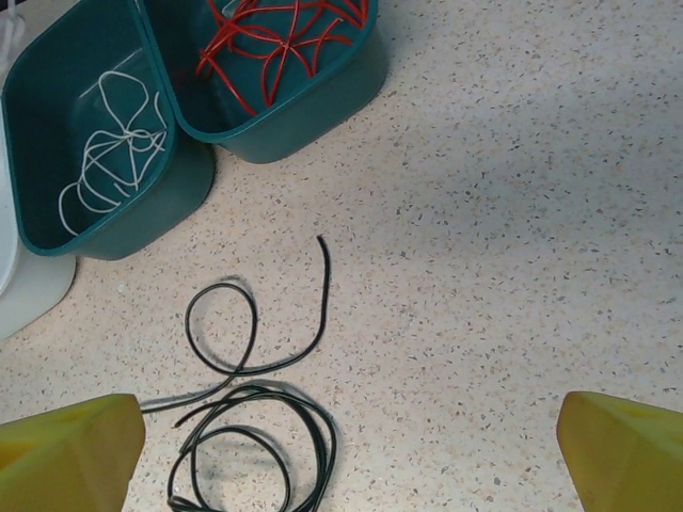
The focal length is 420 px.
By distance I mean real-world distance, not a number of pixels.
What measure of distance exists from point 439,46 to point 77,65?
0.366 metres

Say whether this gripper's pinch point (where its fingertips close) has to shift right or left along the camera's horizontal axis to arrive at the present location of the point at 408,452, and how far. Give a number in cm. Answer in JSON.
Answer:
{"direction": "right", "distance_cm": 3.8}

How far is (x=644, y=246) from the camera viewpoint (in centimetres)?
23.3

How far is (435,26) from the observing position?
320 mm

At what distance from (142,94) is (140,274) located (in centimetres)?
19.1

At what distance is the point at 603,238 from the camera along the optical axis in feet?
0.792

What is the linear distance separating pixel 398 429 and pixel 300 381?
0.073 meters

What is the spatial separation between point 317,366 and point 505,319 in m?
0.125

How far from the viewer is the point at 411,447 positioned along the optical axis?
25.0 centimetres

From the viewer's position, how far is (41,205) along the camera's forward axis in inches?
14.08

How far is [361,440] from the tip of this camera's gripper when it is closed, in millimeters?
186

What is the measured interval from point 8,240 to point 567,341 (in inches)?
20.92

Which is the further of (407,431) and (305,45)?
(305,45)

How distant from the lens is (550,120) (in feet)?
0.886

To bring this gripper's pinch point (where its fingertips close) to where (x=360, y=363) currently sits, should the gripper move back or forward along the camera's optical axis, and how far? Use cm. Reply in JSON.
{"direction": "forward", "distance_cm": 18.1}

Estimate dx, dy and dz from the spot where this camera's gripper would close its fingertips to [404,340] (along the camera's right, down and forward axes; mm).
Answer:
(38, 17, 175)

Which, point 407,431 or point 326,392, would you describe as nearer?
point 407,431

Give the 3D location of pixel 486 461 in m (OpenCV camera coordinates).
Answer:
(0.081, 0.113, 0.234)

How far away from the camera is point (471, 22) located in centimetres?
30.9

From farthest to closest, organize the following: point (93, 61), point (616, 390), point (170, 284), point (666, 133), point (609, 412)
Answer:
point (93, 61) → point (170, 284) → point (666, 133) → point (616, 390) → point (609, 412)

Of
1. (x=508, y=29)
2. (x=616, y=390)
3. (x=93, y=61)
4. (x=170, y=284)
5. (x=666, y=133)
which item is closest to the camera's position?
(x=616, y=390)

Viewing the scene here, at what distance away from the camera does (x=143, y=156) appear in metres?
0.395

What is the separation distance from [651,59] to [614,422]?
27.8 centimetres

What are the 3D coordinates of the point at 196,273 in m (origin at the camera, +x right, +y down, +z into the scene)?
(-0.119, 0.011, 0.341)

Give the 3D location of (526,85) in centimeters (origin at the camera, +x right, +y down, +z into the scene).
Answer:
(12.5, -11.9, 28.2)

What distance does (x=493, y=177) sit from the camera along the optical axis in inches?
10.79

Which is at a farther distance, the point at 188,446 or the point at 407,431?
the point at 188,446
